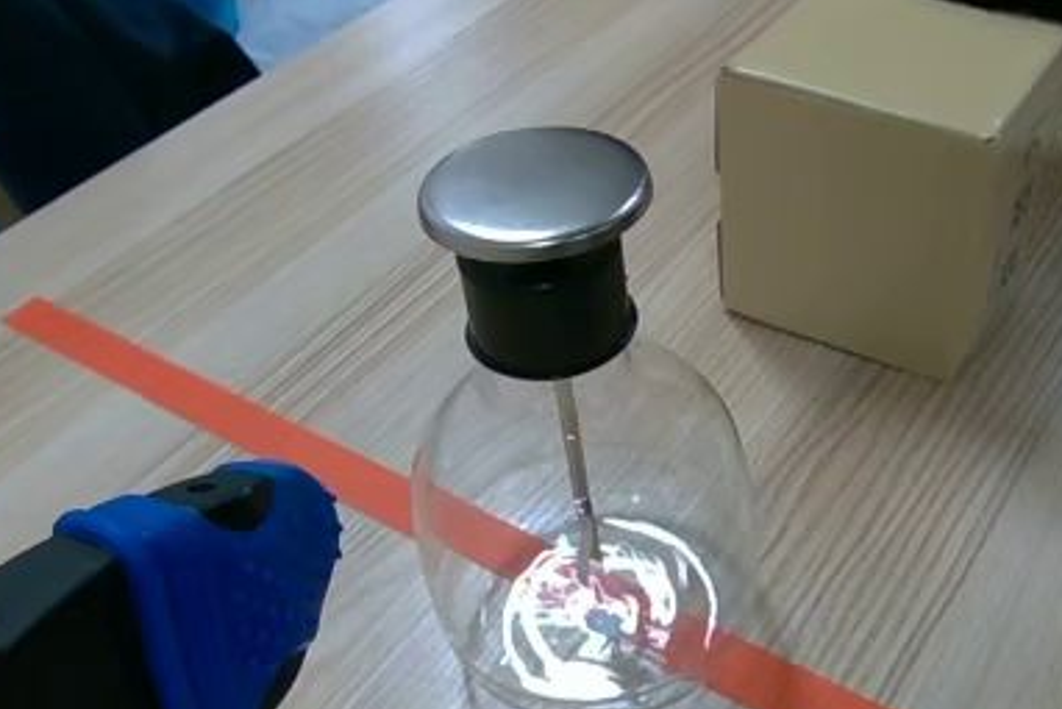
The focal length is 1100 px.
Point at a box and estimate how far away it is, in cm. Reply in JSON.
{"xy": [907, 129], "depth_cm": 33.7}
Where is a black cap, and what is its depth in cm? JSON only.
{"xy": [537, 204], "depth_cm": 22.6}
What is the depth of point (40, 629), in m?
0.074
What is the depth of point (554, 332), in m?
0.238
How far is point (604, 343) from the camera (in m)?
0.246
